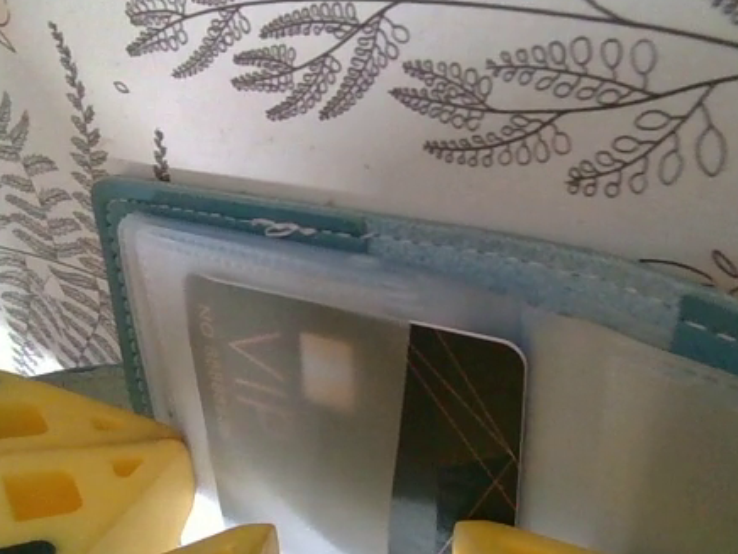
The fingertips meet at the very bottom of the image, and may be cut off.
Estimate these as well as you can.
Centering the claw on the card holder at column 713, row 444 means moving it 4 cm right and 3 cm up.
